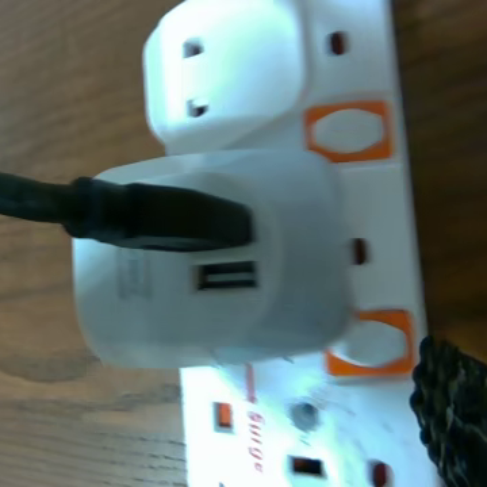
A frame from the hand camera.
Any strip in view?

yep

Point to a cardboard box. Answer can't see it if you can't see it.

can't see it

